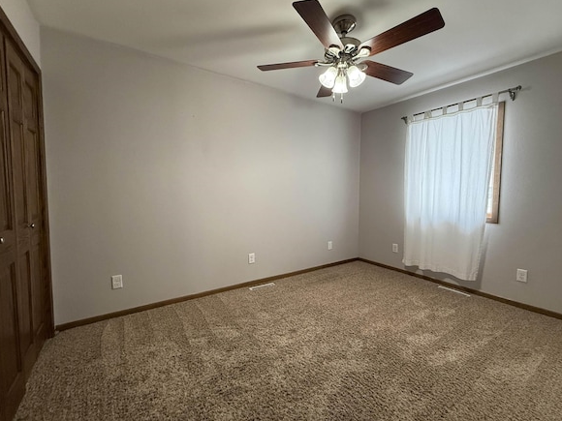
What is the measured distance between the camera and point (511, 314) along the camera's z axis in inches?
93.2

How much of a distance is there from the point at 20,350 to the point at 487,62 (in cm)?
422

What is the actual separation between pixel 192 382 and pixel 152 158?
1904mm

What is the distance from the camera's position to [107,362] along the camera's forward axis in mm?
1816

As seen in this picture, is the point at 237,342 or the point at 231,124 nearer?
the point at 237,342

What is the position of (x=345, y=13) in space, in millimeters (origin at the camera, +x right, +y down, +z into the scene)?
(452, -1375, 1740)

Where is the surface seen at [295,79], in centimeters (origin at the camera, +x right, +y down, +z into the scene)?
(17, -146, 284)

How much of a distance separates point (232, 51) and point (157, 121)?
0.95 metres

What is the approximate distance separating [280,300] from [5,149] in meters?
2.34

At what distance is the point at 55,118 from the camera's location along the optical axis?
211cm

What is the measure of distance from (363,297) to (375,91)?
246 cm

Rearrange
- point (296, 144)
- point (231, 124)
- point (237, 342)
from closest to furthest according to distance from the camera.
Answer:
point (237, 342)
point (231, 124)
point (296, 144)

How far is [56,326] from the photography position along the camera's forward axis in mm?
2218

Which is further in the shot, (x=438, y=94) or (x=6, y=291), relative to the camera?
(x=438, y=94)

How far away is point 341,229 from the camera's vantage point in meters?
3.98

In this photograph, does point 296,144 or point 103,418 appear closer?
point 103,418

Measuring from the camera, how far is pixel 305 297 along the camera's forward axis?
2.81 meters

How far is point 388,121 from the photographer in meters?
3.63

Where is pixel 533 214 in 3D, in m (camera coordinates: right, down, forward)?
(2.43, 0.04, 2.37)

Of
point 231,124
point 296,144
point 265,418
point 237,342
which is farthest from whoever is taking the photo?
point 296,144

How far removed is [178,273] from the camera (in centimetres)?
270

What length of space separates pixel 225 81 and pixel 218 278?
85.4 inches

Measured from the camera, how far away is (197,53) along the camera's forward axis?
7.74ft
